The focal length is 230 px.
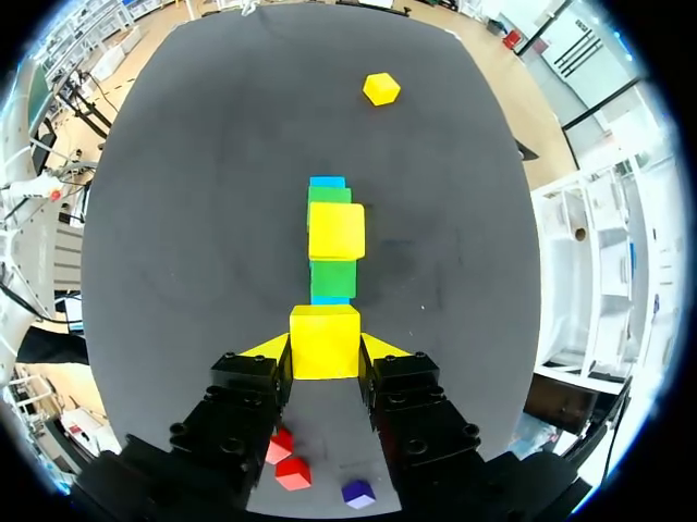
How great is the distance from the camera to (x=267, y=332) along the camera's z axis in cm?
19.7

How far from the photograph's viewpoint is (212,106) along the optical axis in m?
0.215

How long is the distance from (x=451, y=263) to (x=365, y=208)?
11.1 cm

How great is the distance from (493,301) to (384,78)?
0.304 meters

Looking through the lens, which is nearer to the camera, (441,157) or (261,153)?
(261,153)

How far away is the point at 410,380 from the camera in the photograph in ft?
0.232

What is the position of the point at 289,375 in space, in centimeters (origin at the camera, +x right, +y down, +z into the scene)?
(-2.0, 5.6, 9.4)

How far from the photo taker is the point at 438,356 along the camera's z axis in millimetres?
214

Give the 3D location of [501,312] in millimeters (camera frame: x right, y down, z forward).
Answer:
(214, 76, 230)

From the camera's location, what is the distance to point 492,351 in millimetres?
223

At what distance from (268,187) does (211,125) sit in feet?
0.385

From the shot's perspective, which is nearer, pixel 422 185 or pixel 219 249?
pixel 219 249

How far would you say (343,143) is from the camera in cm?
22.8

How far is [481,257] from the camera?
233 mm

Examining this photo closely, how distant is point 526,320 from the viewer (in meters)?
0.235

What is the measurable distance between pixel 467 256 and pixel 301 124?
238mm

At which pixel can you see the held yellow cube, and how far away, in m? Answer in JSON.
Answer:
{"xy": [325, 340], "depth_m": 0.104}
